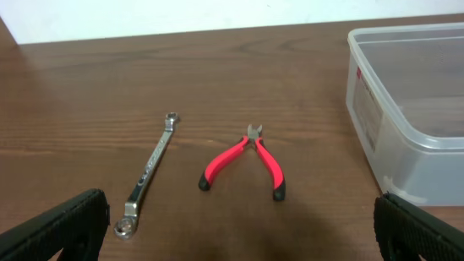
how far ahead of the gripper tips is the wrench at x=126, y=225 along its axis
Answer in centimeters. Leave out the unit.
11.0

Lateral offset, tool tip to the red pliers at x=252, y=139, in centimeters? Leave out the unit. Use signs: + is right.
1.3

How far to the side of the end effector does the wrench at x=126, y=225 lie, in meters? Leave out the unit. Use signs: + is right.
-0.107

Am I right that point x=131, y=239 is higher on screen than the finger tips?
no

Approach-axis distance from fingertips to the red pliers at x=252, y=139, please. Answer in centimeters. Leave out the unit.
20.8

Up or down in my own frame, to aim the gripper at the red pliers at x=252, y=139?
down

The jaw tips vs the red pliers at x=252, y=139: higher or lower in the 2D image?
lower

